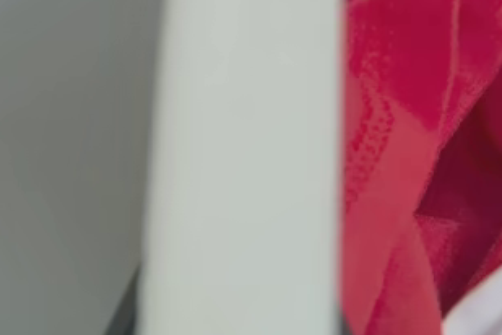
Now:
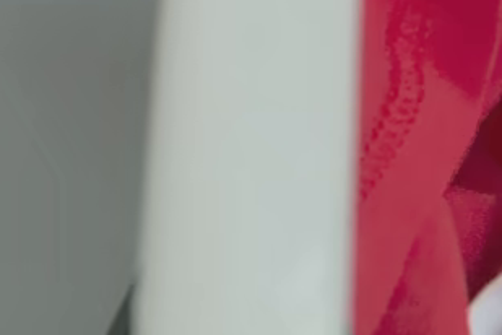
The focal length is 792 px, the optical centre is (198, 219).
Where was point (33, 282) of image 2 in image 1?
[53, 245]
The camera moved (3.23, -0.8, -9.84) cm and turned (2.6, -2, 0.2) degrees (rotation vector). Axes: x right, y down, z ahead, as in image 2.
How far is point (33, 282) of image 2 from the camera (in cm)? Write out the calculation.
Same point in image 1: (53, 245)
Lens distortion: small
With the camera's turn undone = (53, 245) rotated by (-2.6, 2, -0.2) degrees = (81, 281)
Disparity in x = 81 - 33 = 48 px
Pixels from centre = 81 - 198 = -117 px
Depth = (focal length · move right - pixels from centre · move ahead) / disparity = (792 · 3.23 - (-117) · (-9.84)) / 48 = (2558.16 - 1151.28) / 48 = 1406.88 / 48 = 29.3 cm
